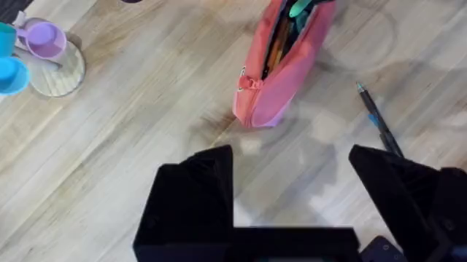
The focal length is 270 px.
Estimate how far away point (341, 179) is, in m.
0.424
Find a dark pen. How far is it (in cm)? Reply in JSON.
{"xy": [376, 119], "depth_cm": 41.9}
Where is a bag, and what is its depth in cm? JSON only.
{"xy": [284, 65], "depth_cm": 34.7}
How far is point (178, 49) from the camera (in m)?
0.449
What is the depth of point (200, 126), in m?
0.442
